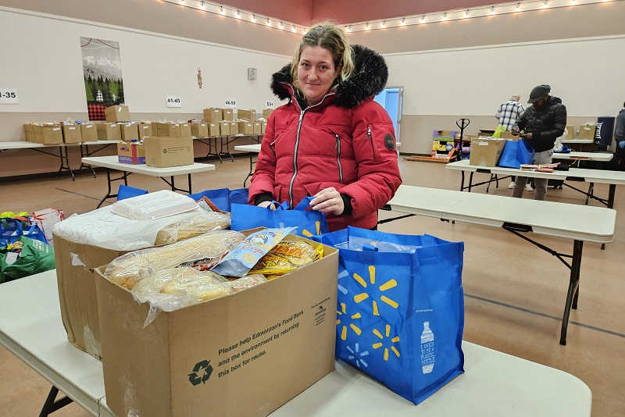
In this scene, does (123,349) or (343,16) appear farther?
(343,16)

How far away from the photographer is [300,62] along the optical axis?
1.41 meters

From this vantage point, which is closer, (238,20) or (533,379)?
(533,379)

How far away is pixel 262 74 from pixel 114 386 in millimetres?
10924

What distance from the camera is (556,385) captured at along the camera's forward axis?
34.0 inches

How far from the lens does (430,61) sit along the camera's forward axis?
36.0 feet

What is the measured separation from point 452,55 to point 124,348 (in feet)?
37.9

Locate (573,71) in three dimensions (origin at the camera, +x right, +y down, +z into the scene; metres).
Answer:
(5.91, -3.10, 9.23)

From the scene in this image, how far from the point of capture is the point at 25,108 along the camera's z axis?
22.3 ft

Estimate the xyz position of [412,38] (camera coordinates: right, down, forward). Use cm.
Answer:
(276, -467, 1123)

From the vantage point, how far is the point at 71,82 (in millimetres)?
7270

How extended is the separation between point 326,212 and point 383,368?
0.51m

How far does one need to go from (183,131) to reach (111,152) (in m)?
2.09

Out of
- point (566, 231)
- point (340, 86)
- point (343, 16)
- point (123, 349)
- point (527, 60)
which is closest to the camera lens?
point (123, 349)

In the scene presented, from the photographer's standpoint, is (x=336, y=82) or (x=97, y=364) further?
(x=336, y=82)

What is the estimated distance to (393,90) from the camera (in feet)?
38.8

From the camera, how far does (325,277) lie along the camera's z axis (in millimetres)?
785

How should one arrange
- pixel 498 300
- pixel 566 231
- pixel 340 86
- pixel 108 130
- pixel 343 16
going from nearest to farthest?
pixel 340 86, pixel 566 231, pixel 498 300, pixel 108 130, pixel 343 16

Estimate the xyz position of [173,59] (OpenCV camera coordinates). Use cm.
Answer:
(-299, -321, 880)

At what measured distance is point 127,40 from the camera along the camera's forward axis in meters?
8.00

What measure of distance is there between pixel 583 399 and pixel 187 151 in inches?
164

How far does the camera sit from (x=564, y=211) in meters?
2.56

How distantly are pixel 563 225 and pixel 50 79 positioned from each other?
311 inches
